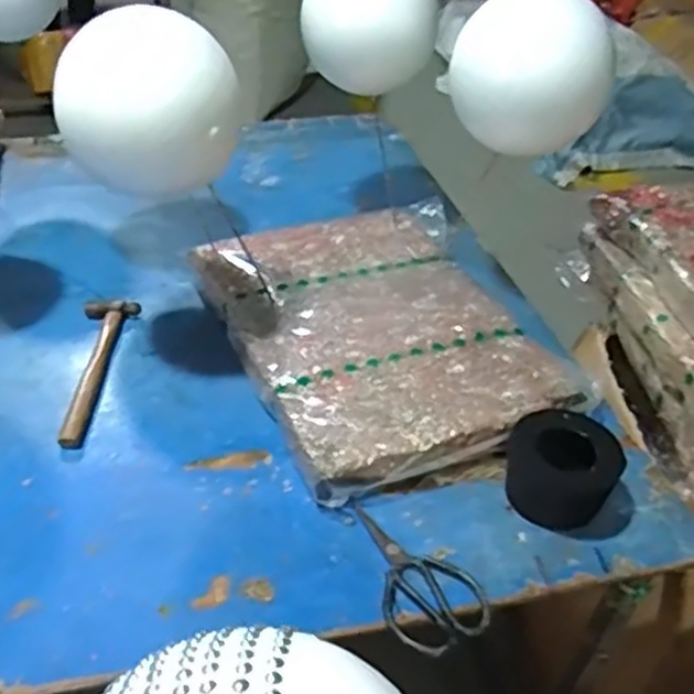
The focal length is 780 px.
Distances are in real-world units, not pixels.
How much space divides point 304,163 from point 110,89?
818 millimetres

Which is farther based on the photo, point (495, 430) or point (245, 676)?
point (495, 430)

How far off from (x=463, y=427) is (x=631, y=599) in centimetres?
28.2

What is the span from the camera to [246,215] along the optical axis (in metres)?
1.340

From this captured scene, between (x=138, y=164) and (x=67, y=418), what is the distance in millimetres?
327

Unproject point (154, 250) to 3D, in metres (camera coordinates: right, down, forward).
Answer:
(-0.306, -0.153, 1.234)

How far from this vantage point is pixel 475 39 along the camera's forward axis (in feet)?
3.229

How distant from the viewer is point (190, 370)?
39.89 inches

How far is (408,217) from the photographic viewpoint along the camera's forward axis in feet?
4.231

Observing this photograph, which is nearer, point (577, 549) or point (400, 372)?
point (577, 549)

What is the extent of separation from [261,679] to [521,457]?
0.557 metres

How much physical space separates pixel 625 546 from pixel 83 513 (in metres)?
0.580

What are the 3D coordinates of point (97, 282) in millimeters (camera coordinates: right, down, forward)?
(-383, -99, 1187)

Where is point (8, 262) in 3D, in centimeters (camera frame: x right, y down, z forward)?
(-54.4, -13.5, 123.6)

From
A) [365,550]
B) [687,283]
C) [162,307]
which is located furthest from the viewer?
[162,307]

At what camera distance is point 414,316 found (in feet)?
3.415

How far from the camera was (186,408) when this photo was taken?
958 millimetres

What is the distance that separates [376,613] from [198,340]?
478mm

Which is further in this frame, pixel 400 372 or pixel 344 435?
pixel 400 372

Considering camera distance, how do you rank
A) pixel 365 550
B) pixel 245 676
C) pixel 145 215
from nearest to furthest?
pixel 245 676 → pixel 365 550 → pixel 145 215

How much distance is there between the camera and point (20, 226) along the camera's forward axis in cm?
131.2

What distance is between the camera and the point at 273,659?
0.342m

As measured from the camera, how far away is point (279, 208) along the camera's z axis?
140.2 centimetres
